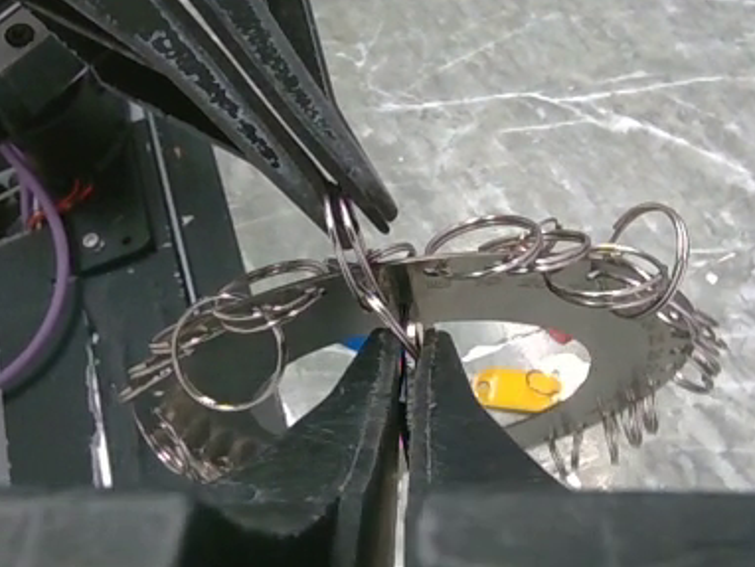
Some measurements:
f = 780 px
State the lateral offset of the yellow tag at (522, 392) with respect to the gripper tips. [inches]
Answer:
right by 2.0 in
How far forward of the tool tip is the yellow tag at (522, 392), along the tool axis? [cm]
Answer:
about 13.0 cm
